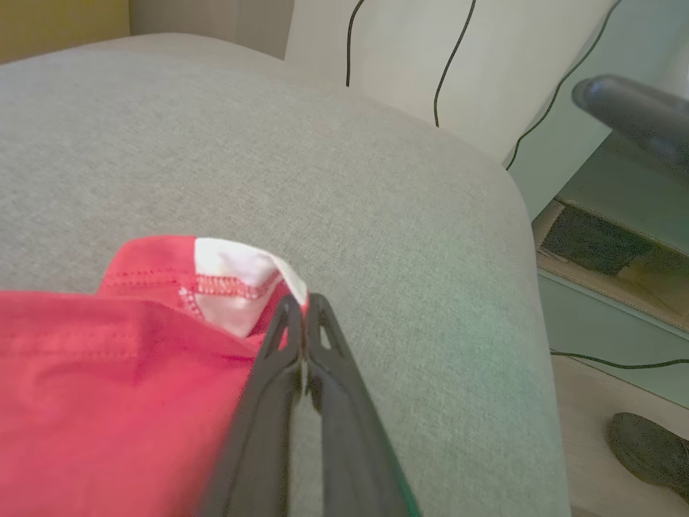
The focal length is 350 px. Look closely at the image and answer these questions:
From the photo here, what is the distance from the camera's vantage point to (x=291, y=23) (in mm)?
706

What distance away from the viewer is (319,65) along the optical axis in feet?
2.41

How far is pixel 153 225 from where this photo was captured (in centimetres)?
17.1

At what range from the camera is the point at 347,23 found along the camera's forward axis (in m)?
0.67

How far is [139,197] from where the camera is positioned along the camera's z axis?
0.18 m

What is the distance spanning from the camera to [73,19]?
1.382 feet

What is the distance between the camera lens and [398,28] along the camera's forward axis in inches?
25.63

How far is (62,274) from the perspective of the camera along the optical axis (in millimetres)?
136

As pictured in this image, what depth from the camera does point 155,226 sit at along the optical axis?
171 mm
